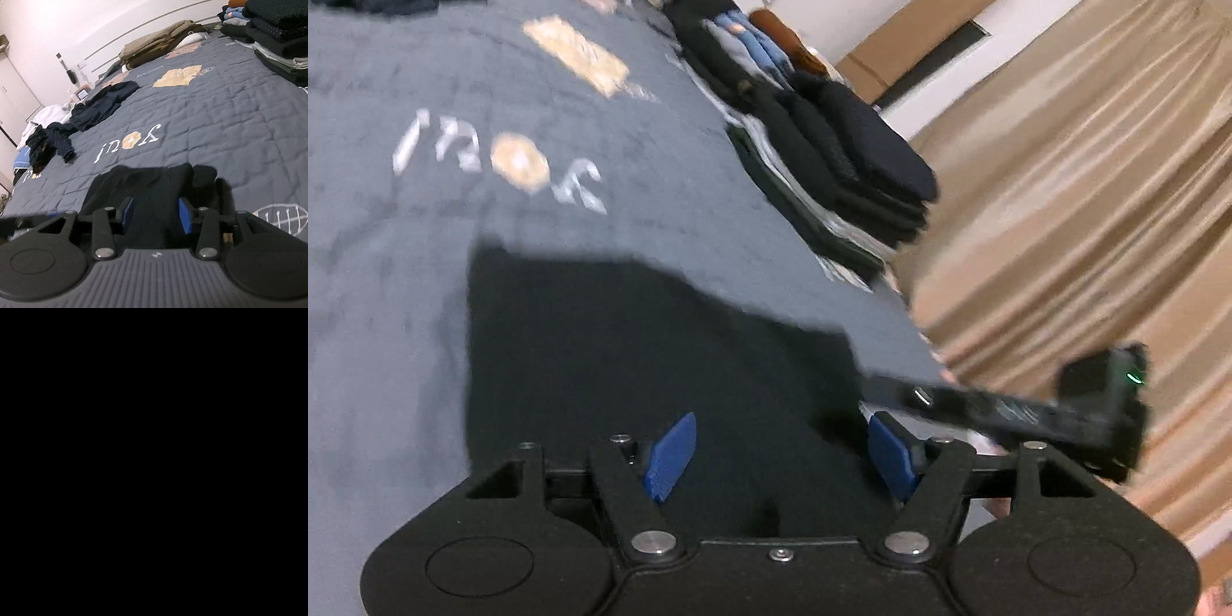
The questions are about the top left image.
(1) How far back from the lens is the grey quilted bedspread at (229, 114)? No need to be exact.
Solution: 35 cm
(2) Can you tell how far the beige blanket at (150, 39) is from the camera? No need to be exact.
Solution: 111 cm
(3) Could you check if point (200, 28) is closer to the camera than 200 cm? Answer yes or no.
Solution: yes
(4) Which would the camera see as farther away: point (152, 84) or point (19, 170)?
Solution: point (19, 170)
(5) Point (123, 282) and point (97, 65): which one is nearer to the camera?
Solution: point (123, 282)
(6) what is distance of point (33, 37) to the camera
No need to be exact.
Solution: 146 cm
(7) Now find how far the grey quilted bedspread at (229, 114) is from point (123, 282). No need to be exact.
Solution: 37 cm
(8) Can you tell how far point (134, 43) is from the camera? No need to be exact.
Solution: 120 cm
